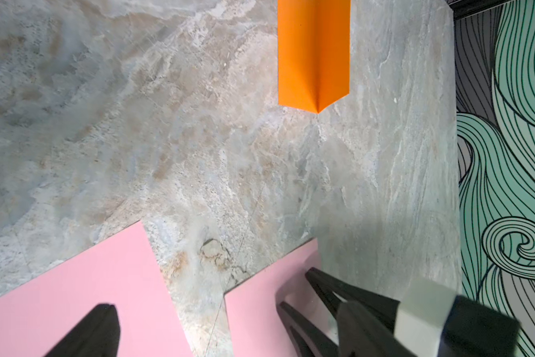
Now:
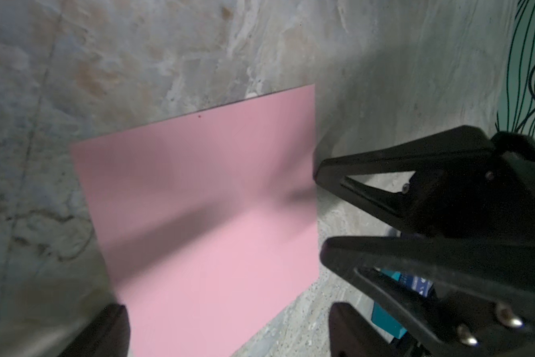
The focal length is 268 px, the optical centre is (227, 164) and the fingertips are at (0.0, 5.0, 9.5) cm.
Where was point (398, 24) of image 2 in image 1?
[374, 203]
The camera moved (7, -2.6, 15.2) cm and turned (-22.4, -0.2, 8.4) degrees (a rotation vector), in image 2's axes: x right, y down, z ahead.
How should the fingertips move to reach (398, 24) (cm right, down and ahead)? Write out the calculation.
Match in image 1: (374, 203)
Lens distortion: small, but non-square pixels can throw off triangulation
Depth ≈ 18.8 cm
Right of the camera ≈ 12.0 cm
Down from the camera ≈ -9.2 cm
From the fingertips = (right, down, depth) − fingertips = (12.0, -9.2, 18.8) − (0.0, 5.0, 9.5) = (12.0, -14.2, 9.3) cm
Between the fingers? no
